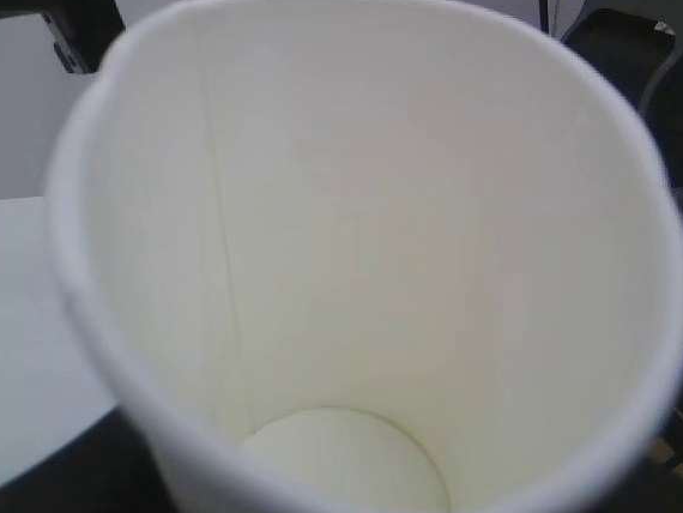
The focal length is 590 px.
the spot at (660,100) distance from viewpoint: 0.347 metres
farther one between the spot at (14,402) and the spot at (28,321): the spot at (28,321)
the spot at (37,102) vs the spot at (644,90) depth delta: 0.271 metres
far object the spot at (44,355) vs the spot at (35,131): the spot at (35,131)
